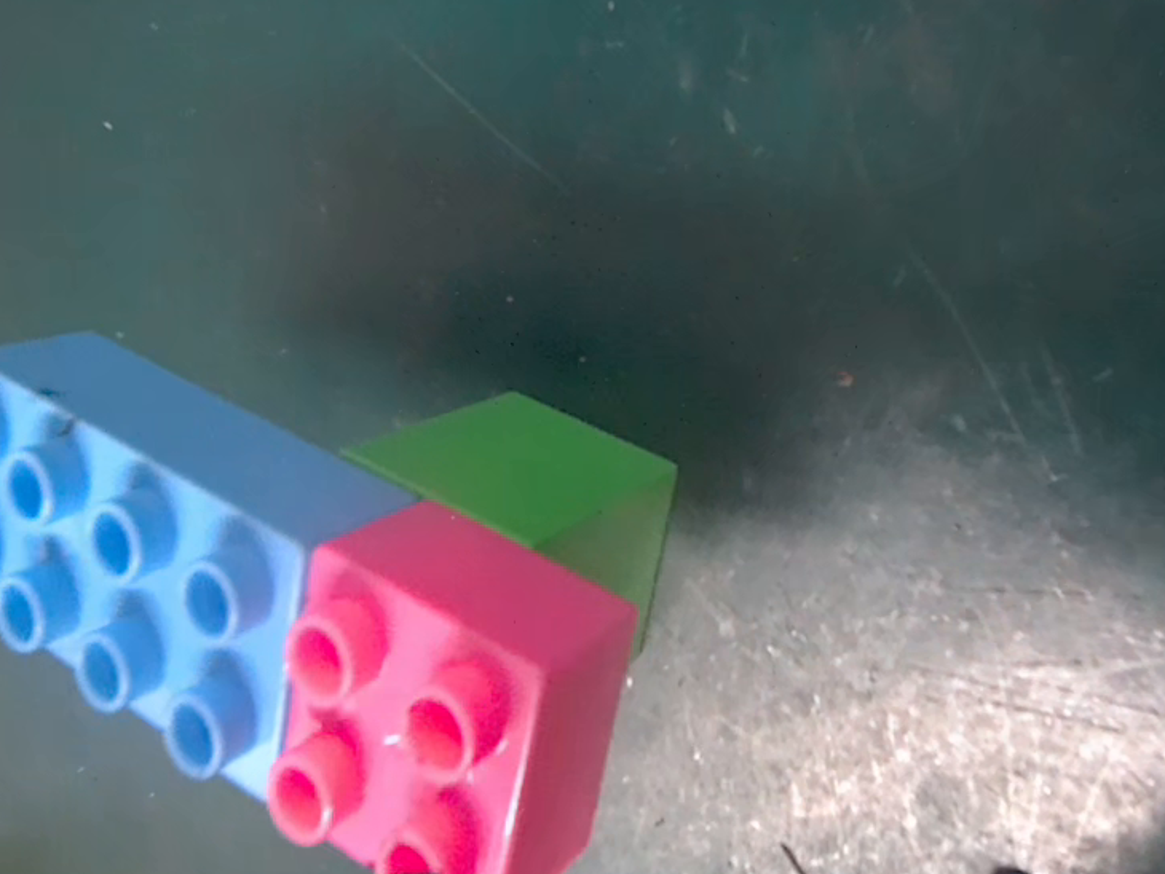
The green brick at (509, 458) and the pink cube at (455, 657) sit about 0.04 m from each other.
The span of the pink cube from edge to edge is 0.04 m.
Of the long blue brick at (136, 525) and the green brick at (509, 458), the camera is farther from the green brick.
